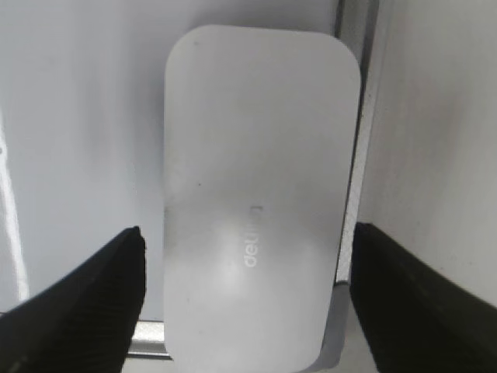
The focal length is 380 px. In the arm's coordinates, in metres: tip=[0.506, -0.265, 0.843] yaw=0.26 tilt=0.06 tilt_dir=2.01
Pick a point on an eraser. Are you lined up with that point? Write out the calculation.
Eraser: at (260, 155)
Where the gripper would land: (246, 237)
Offset right in the image ≈ 0.004 m
Offset up in the image ≈ 0.028 m
Image right, in the arm's axes = (cos(yaw), sin(yaw)) = (cos(0.26), sin(0.26)) = (0.966, 0.257)
Image up, in the arm's axes = (-sin(yaw), cos(yaw)) = (-0.257, 0.966)
Move = offset right · image right + offset up · image up = 0.004 · (0.966, 0.257) + 0.028 · (-0.257, 0.966) = (-0.003, 0.028) m
New position = tip + move = (0.506, -0.265) + (-0.003, 0.028) = (0.503, -0.237) m
Length of the move = √((-0.003)² + 0.028²) = 0.028 m
Lined up (within 0.02 m)? 0.028 ≥ 0.02, so no
